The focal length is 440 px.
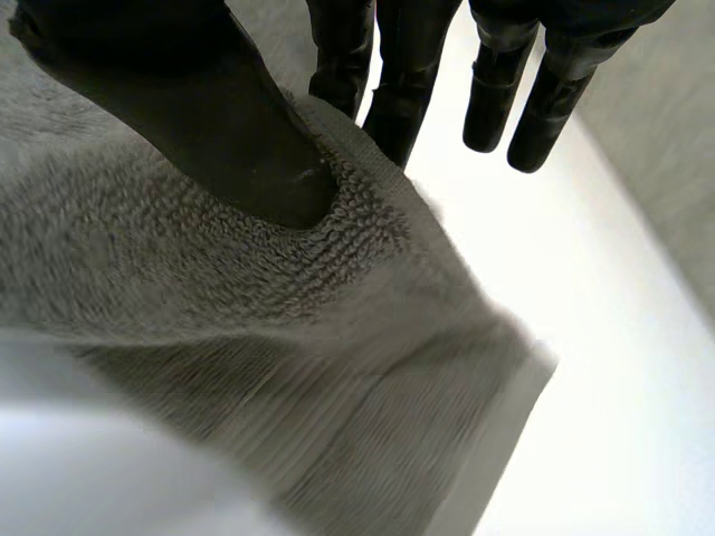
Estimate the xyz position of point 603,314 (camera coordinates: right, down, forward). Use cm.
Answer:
(24.6, 4.9, 43.0)

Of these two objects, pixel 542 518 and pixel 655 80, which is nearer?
pixel 542 518

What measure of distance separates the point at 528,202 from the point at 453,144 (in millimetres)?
104

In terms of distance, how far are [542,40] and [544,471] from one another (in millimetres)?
816

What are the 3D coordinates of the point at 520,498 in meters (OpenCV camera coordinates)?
(0.101, 0.143, 0.266)

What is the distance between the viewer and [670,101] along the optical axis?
0.64m

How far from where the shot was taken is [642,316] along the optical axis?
473 mm

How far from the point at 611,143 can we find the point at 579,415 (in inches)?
21.35

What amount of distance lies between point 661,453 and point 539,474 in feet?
0.52

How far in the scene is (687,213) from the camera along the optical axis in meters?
0.61

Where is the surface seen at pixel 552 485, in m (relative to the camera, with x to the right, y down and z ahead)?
(0.129, 0.144, 0.283)

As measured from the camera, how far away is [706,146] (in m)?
0.59

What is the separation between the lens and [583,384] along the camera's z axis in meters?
0.35

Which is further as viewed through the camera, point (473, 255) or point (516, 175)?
point (516, 175)

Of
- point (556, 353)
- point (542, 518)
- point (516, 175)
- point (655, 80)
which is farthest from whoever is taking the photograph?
point (655, 80)

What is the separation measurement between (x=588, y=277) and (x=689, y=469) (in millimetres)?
185

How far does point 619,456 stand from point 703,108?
53.0 cm

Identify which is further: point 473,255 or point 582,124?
point 582,124

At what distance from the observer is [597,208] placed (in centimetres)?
56.7

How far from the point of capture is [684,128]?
2.030 feet

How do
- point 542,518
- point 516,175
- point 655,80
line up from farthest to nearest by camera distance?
1. point 655,80
2. point 516,175
3. point 542,518

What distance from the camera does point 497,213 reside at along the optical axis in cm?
42.3

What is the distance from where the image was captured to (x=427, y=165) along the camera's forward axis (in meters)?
0.40
